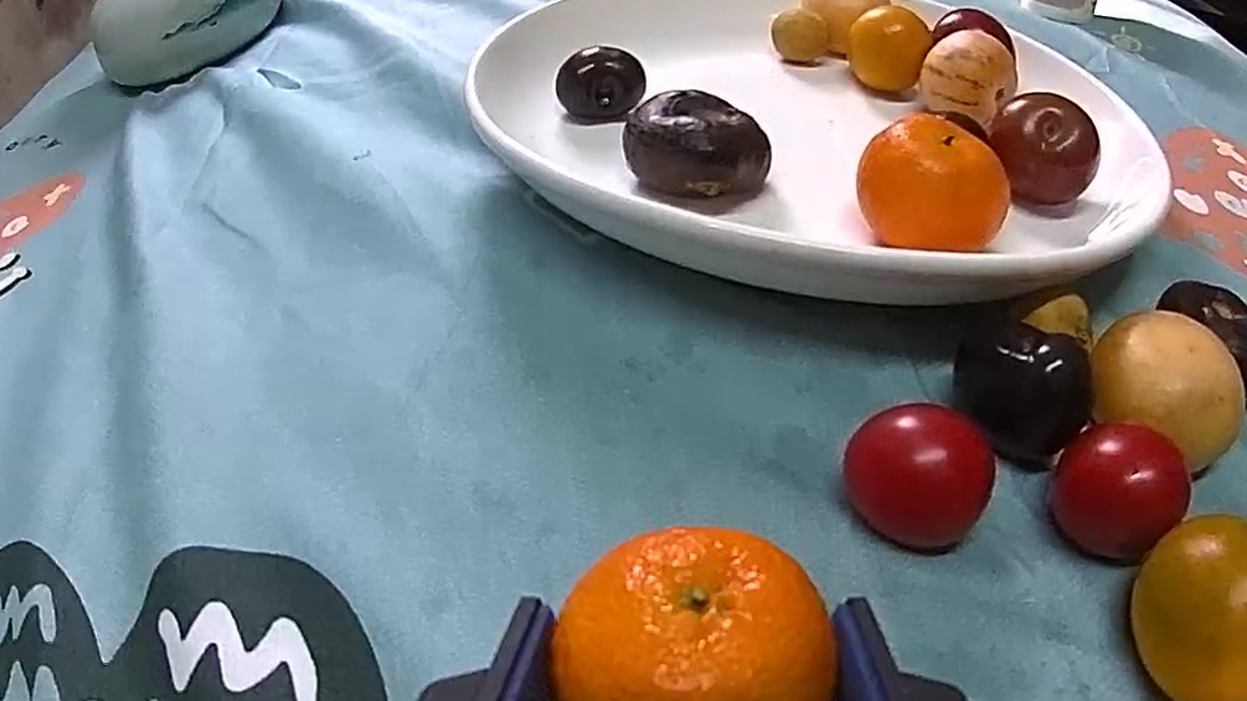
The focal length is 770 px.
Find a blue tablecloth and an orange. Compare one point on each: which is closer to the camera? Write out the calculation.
Blue tablecloth: at (318, 402), depth ≈ 18.3 cm
Orange: at (695, 669), depth ≈ 9.9 cm
Compare the depths: 9.9 < 18.3
Closer to the camera: orange
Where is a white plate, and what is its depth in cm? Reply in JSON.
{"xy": [752, 241], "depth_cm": 16.8}
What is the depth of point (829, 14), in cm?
31.0
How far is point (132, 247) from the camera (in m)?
0.230
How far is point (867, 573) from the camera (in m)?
0.155
